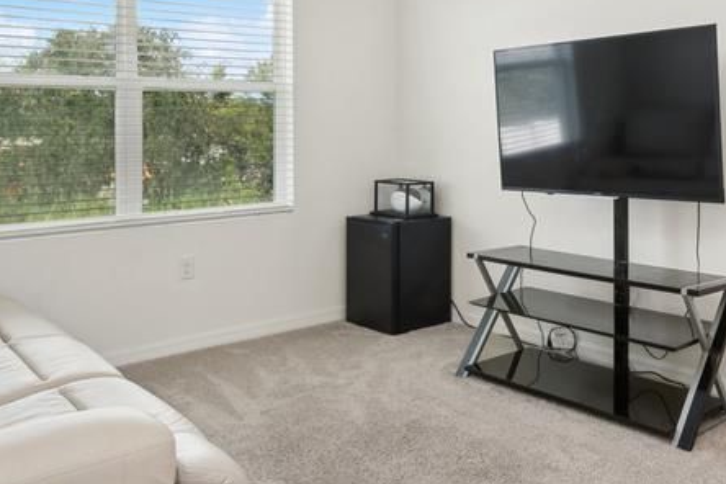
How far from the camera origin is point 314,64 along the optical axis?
4.65 meters

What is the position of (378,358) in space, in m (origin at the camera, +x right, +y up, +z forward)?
(0.10, -0.57, 4.10)

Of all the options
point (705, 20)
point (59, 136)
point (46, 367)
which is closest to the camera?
point (46, 367)

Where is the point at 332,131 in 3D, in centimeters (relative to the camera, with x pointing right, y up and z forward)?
(-16, 65, 476)

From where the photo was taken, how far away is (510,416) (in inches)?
128

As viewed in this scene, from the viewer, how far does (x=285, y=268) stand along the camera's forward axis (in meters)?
4.68

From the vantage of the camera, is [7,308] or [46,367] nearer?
[46,367]

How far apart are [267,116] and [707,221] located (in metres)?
2.45

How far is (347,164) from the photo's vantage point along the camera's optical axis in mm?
4849

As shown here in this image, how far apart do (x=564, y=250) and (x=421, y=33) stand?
5.45 feet

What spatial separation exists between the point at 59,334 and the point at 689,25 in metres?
2.73

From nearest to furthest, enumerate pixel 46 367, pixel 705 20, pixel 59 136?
pixel 46 367 → pixel 705 20 → pixel 59 136

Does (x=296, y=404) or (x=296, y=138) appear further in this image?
(x=296, y=138)

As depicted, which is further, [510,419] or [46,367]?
[510,419]

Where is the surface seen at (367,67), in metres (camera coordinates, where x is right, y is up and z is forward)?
(0.04, 1.06, 4.86)

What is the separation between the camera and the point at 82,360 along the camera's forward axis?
8.98 feet

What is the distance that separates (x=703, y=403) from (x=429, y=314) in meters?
1.97

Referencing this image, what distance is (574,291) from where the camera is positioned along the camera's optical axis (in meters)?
3.99

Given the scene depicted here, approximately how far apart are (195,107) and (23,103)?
0.80m

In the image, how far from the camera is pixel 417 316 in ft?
15.1

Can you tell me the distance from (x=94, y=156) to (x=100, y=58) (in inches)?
18.4

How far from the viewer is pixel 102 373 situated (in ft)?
8.57

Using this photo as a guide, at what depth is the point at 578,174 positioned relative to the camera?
3.34m
